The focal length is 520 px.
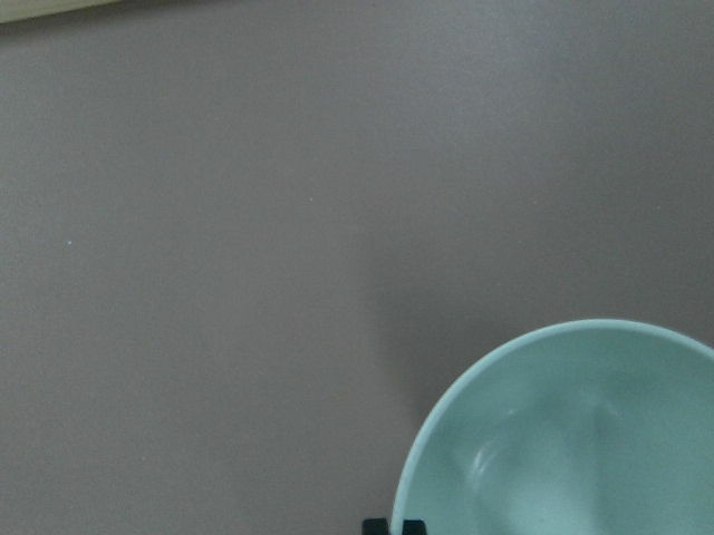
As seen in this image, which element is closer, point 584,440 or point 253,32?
point 584,440

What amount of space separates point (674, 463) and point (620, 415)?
0.024 metres

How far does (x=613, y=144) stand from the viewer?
234mm

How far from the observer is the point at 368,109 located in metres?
0.230

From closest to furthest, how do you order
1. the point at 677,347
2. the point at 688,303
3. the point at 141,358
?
the point at 677,347 < the point at 141,358 < the point at 688,303

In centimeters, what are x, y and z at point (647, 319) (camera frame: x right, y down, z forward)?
(12.2, 2.1, 21.8)

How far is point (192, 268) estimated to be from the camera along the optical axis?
0.687 feet

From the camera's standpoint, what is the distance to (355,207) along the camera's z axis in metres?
0.220

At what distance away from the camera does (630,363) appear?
18.8cm

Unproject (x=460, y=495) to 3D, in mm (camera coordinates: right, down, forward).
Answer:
(38, 83, 192)

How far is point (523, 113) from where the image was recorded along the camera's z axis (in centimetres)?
23.5

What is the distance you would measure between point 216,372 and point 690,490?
7.07 inches

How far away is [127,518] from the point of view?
0.188m

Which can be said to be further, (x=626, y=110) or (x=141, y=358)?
(x=626, y=110)

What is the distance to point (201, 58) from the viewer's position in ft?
0.753

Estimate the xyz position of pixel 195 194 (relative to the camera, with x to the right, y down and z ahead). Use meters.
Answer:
(-0.067, -0.032, 0.216)

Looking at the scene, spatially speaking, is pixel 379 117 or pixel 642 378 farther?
pixel 379 117

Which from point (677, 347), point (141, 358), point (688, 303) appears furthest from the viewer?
point (688, 303)

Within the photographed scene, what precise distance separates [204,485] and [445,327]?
110 millimetres

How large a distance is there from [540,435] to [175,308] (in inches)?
5.91

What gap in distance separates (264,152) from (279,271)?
5.3cm

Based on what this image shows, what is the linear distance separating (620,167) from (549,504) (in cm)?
14.7

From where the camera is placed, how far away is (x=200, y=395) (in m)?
0.199
